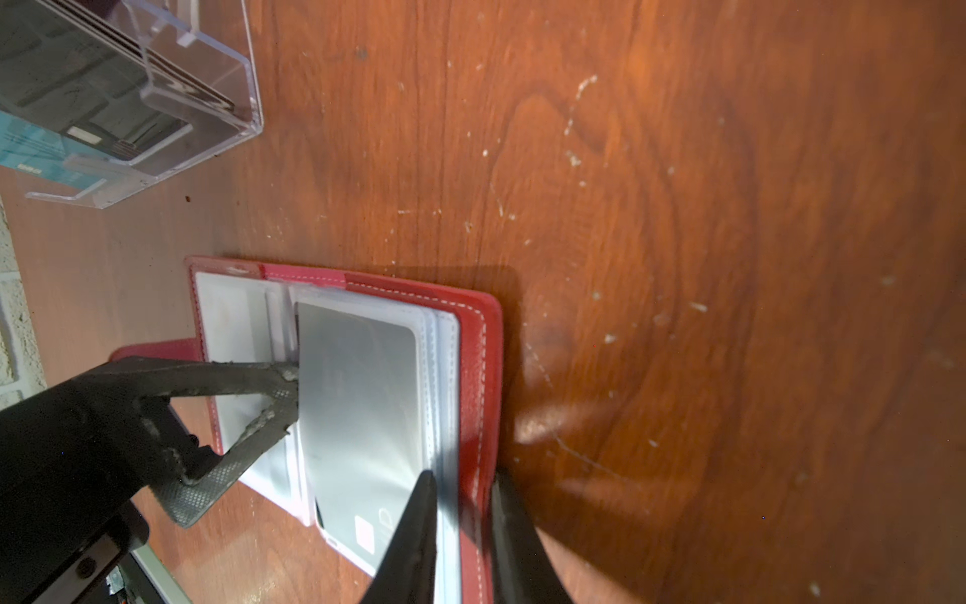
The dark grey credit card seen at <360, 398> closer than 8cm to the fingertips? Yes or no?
yes

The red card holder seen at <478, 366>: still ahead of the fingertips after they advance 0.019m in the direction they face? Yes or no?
no

